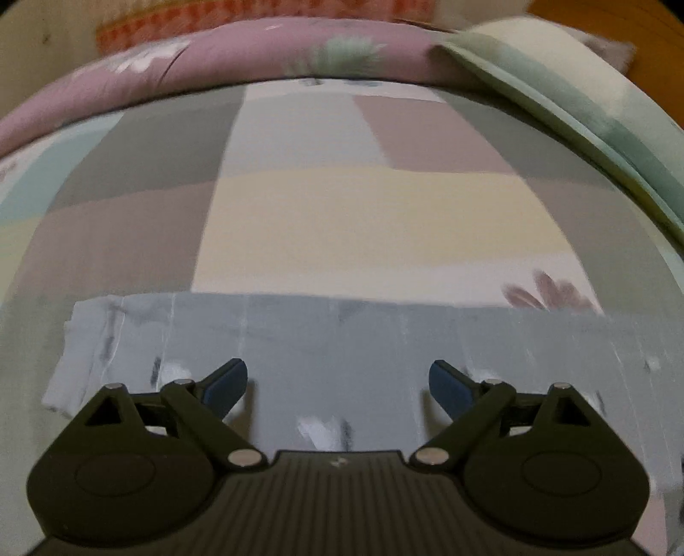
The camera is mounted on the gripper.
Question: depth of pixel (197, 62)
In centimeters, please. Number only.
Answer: 42.5

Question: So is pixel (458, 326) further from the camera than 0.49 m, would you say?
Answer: nope

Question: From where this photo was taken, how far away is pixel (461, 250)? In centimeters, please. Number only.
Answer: 23.9

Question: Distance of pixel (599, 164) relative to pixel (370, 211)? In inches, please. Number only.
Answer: 19.5

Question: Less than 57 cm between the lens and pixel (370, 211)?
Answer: yep

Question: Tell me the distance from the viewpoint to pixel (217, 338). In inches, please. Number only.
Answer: 7.1

